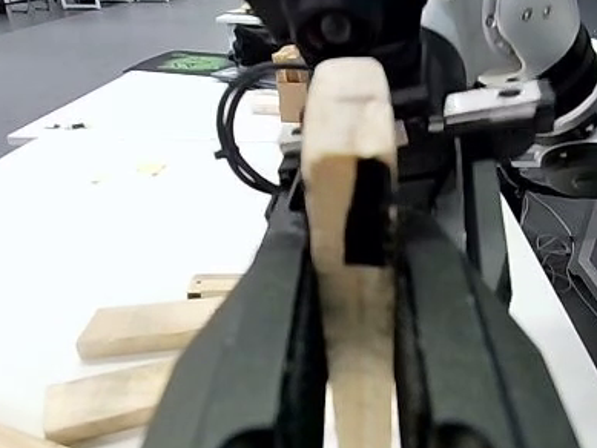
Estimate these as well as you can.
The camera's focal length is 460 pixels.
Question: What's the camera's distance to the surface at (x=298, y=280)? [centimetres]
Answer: 7.3

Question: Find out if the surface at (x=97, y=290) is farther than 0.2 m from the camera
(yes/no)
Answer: Yes

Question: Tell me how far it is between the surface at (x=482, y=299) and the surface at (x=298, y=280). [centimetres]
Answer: 2.8

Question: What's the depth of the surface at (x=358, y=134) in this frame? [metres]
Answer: 0.070

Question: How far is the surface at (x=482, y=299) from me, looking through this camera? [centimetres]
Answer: 6.6

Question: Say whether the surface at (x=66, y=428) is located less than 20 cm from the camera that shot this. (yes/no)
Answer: No

